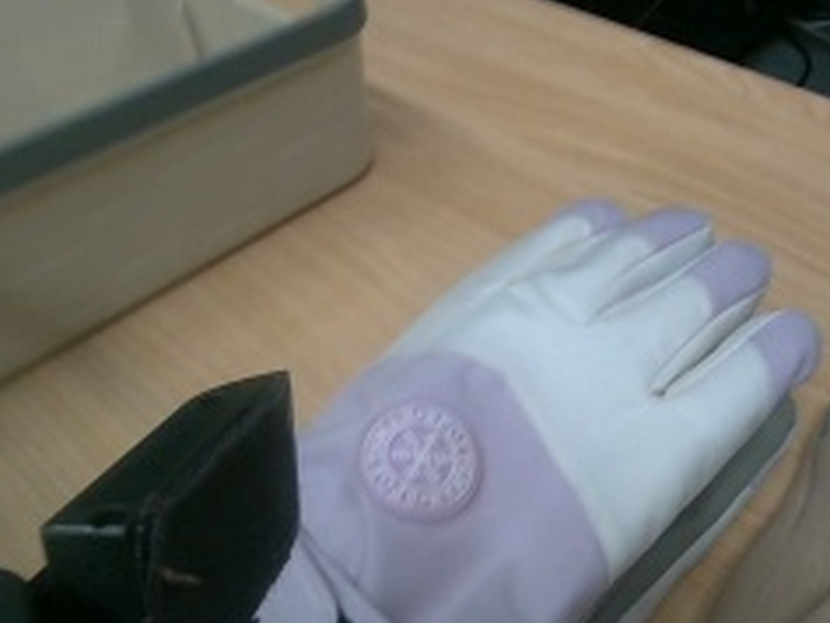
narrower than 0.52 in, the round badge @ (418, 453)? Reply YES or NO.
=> NO
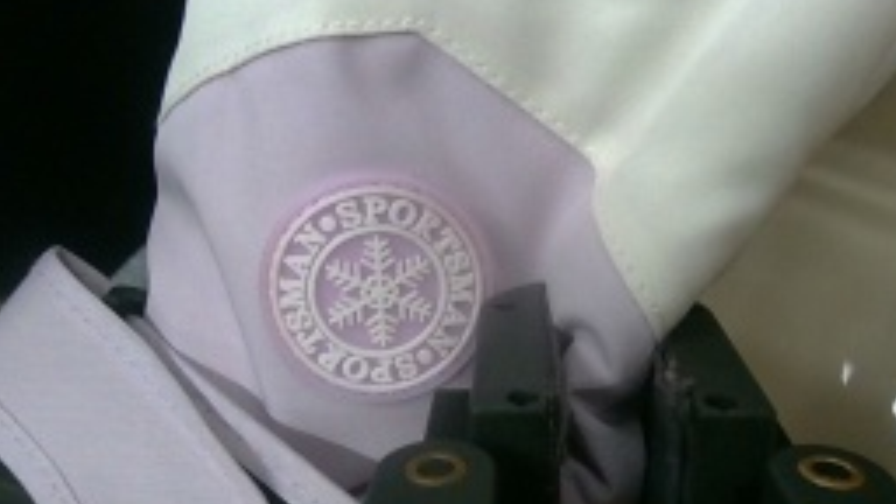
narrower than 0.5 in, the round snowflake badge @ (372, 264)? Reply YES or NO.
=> NO
